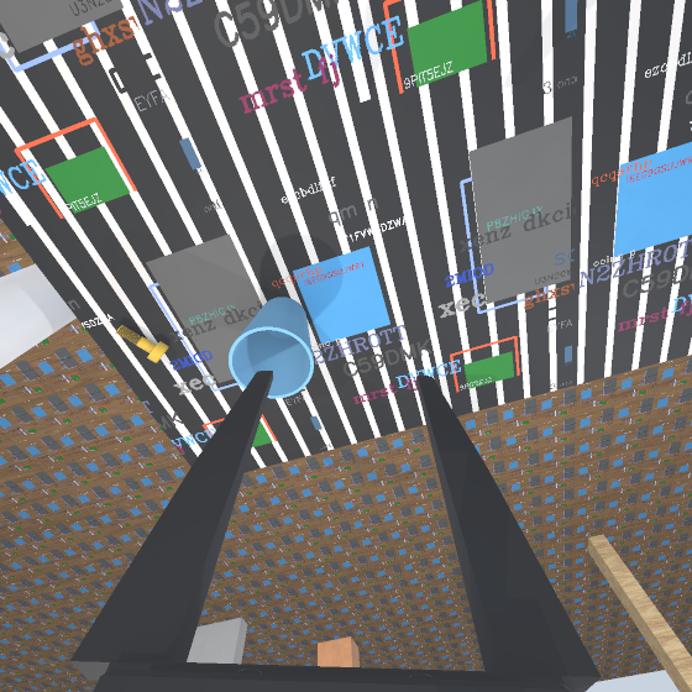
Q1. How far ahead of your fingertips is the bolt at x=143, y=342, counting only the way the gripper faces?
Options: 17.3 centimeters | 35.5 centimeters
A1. 17.3 centimeters

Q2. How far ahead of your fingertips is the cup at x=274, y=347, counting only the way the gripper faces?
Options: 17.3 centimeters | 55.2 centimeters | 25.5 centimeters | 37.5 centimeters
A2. 17.3 centimeters

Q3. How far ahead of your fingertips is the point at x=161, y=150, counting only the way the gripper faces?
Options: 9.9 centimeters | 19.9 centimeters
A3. 19.9 centimeters

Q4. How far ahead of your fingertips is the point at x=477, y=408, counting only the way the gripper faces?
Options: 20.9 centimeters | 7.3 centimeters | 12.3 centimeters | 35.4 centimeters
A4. 20.9 centimeters

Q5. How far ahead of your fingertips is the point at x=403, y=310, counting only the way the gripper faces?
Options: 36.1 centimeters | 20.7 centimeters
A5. 20.7 centimeters

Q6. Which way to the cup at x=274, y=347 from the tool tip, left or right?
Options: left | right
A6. left

